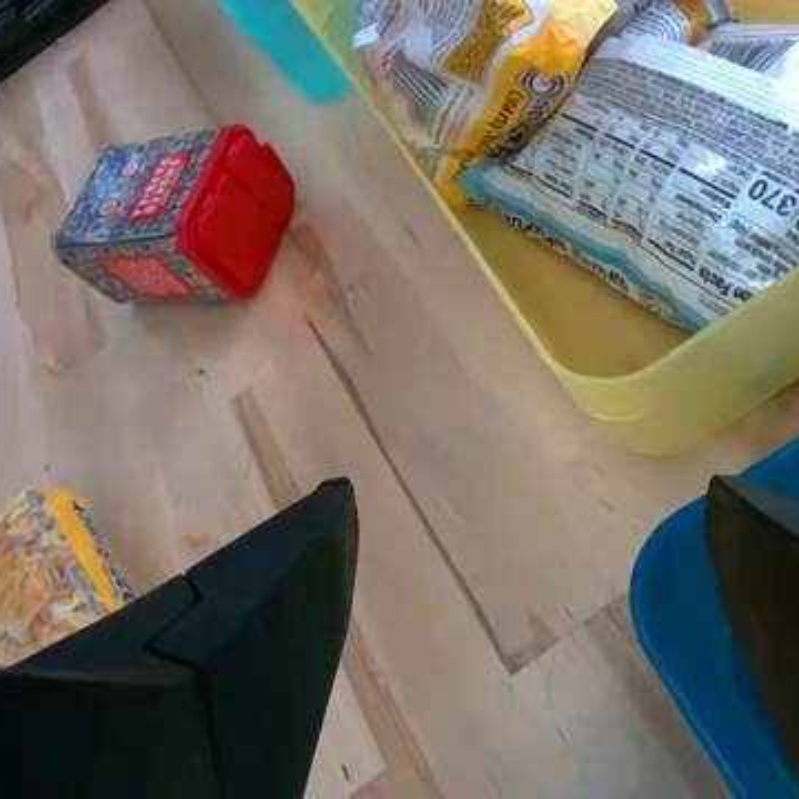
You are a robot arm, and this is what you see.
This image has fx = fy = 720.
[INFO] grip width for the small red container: 0.097 meters
